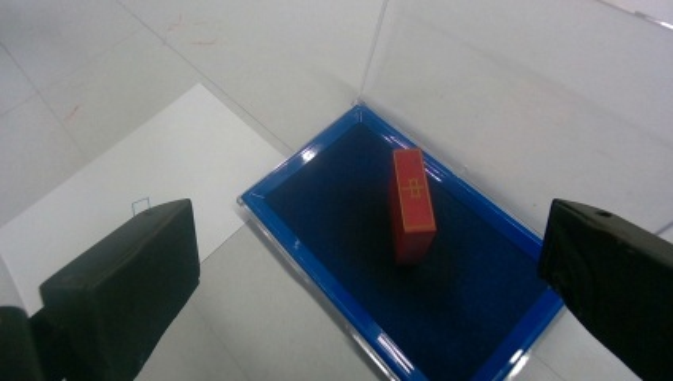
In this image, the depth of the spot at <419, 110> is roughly 8.0 in.
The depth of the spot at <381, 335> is 5.4 in.
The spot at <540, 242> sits 5.7 in from the camera.
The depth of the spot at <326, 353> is 5.9 in.
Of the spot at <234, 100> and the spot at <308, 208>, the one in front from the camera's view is the spot at <308, 208>.
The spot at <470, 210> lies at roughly 6.2 in from the camera.
